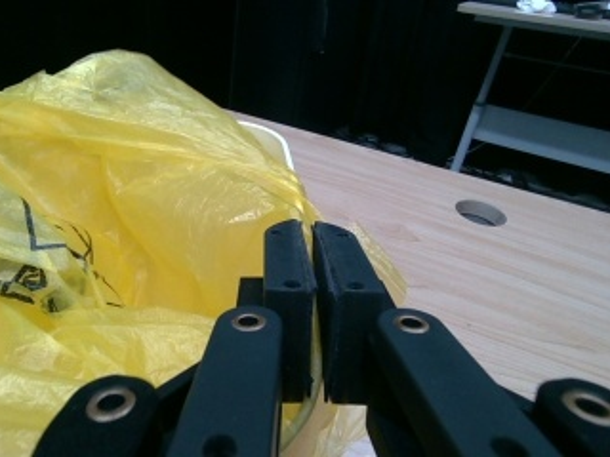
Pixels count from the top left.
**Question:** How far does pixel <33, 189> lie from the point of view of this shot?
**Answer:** The depth is 0.161 m.

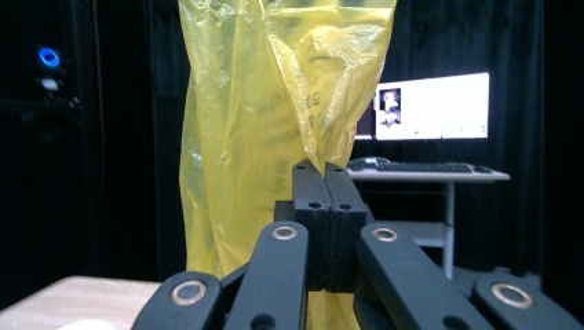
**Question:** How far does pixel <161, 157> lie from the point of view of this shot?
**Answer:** The depth is 1.514 m.

